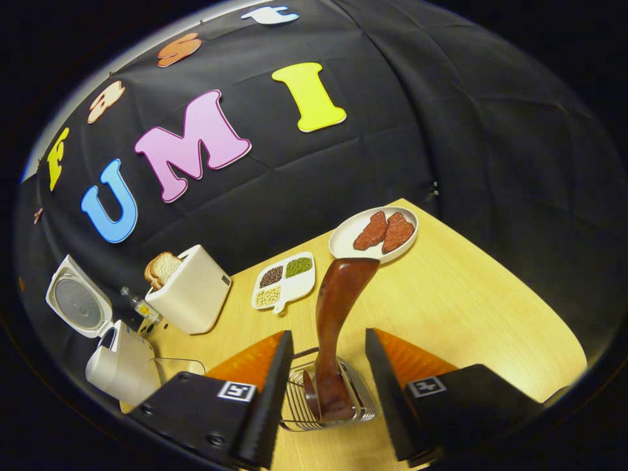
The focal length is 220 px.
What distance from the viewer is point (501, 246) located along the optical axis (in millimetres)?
520

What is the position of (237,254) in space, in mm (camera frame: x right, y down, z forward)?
(-267, 74, 690)

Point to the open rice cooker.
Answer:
(117, 367)

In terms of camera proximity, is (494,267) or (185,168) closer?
(494,267)

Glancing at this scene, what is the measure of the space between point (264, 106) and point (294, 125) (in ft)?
0.381

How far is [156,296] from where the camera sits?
341 millimetres

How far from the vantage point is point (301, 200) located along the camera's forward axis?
25.48 inches

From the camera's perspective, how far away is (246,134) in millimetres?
532

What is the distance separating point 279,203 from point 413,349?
0.600 m

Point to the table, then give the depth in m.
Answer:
(481, 314), 0.178 m

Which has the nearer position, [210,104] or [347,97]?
[210,104]

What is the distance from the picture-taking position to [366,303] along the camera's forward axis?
0.969ft

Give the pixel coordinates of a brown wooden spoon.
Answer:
(337, 307)

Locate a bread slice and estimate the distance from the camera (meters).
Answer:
(161,267), 0.377 meters

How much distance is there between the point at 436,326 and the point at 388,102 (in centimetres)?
73.3

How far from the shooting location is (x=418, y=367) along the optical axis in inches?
2.96

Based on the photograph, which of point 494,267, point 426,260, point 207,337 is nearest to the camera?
point 494,267

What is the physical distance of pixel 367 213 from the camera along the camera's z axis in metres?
0.490

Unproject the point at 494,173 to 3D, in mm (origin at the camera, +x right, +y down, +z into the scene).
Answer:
(546, -224, 433)

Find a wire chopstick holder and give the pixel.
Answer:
(356, 405)

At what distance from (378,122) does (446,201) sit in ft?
1.391

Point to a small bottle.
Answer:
(134, 301)

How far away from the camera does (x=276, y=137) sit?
55.2cm
